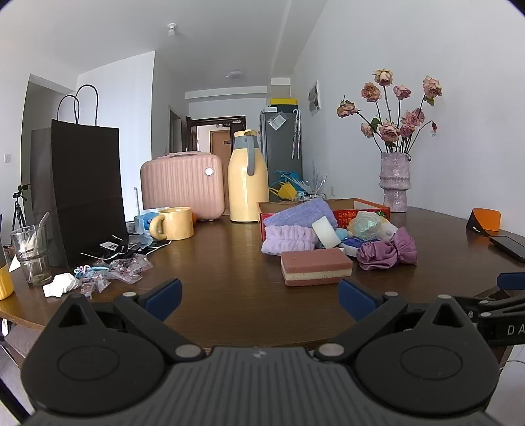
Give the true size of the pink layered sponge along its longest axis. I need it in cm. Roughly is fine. 10 centimeters
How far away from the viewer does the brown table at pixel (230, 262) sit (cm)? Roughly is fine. 46 centimeters
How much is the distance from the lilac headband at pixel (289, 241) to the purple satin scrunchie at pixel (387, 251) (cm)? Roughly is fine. 18 centimeters
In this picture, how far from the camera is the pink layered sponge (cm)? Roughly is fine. 34 centimeters
